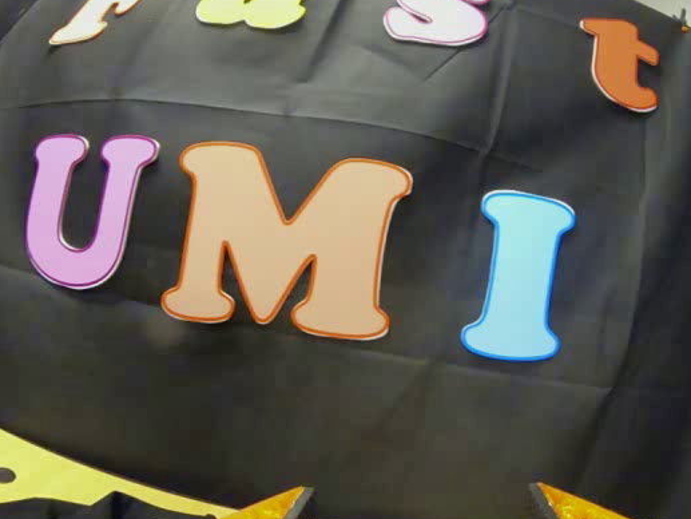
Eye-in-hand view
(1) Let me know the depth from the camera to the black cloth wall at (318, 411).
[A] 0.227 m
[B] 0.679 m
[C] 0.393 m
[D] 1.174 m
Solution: B
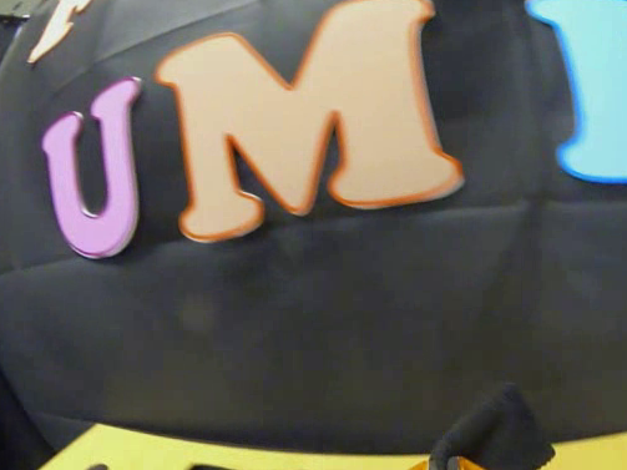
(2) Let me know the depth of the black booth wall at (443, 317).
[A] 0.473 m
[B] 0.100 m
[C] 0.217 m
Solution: A
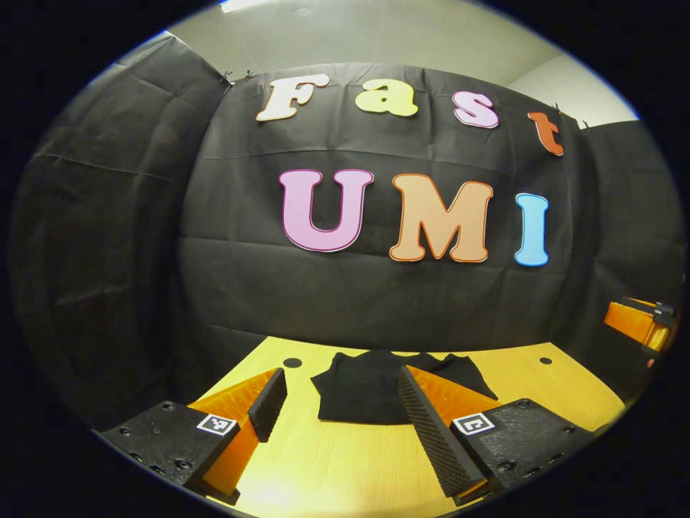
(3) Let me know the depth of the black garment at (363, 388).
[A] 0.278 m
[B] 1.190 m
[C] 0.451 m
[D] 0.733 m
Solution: C
